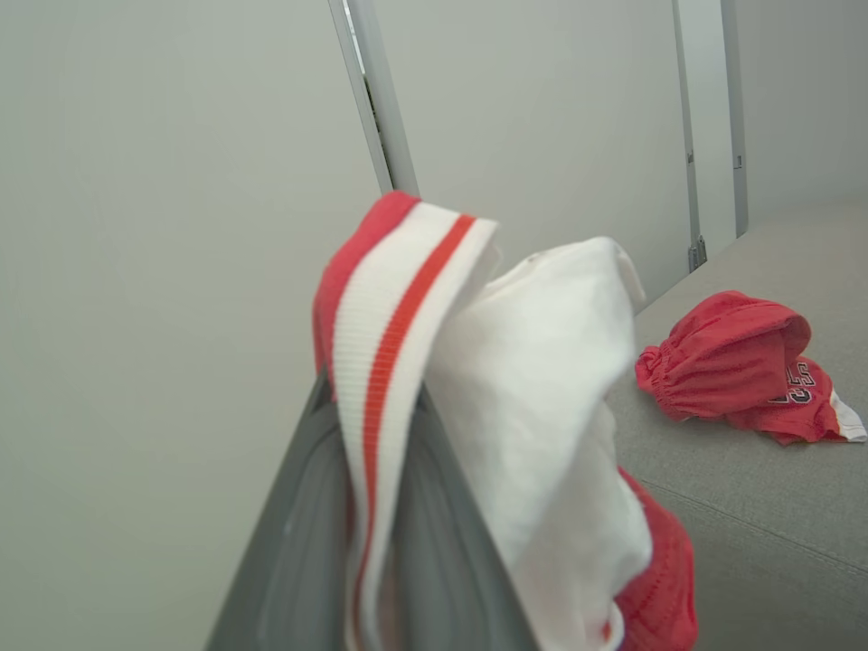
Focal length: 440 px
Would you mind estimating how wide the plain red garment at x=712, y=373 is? About 15.3 centimetres.
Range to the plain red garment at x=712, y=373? About 43.4 centimetres.
